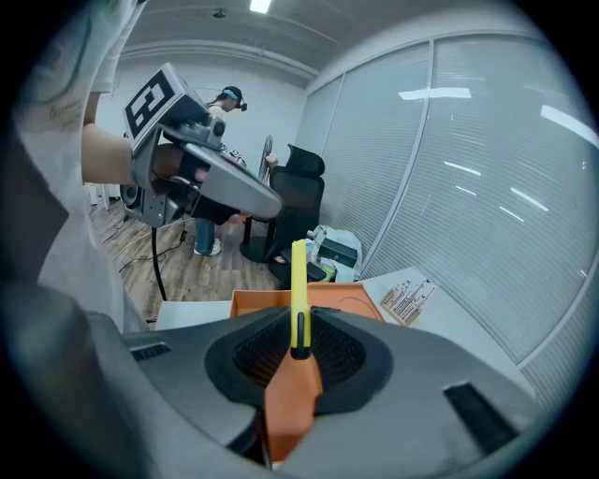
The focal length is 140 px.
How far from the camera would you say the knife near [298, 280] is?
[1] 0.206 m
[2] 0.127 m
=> 2
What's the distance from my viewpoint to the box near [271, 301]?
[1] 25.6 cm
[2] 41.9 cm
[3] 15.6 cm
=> 1
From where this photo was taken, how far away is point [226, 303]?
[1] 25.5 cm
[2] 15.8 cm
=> 1
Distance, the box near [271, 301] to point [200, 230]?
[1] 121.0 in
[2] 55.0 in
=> 2
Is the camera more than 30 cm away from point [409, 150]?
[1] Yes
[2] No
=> 1
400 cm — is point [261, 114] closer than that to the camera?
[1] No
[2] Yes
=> 2
